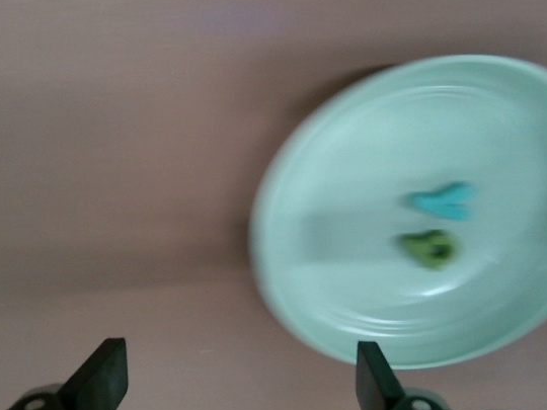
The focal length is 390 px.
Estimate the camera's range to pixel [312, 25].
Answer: 7.8 in.
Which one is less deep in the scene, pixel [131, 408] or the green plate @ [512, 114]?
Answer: I'd say the green plate @ [512, 114].
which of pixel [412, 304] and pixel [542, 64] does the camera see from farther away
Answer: Pixel [412, 304] is further away.
